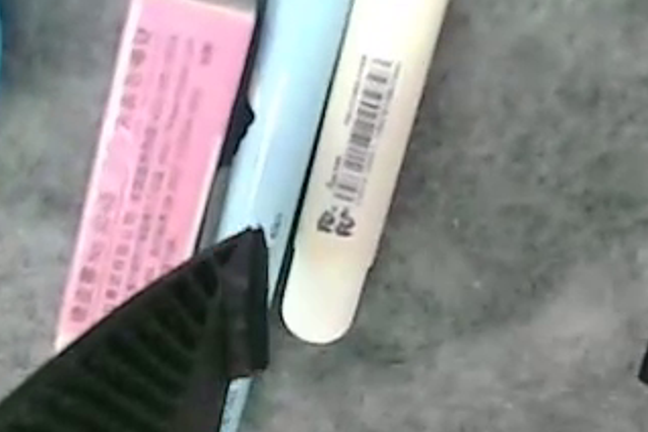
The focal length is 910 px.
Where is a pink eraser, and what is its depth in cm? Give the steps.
Position in the image: (149, 159)
Edges: (95, 157), (218, 184)
Size in pixels = sqrt((218 - 95)^2 + (184 - 157)^2) = 126 px
Actual size: about 1.7 cm
Distance = focal length * actual size / size in pixels = 910 * 1.7 / 126 = 12.3 cm
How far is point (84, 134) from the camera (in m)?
0.136
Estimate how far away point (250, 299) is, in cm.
11.7
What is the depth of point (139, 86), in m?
0.119
